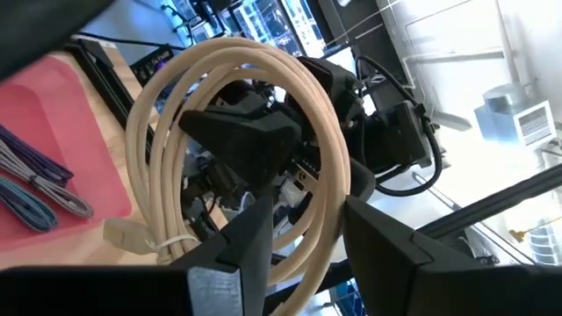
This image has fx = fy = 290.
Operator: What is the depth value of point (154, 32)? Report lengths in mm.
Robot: 3501
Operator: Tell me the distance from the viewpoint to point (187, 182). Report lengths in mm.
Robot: 652
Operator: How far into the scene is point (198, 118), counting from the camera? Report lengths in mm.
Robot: 177
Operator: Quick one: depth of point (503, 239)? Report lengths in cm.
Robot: 329.9
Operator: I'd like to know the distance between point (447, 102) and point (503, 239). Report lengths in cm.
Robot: 197.3
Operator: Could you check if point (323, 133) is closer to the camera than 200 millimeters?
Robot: yes
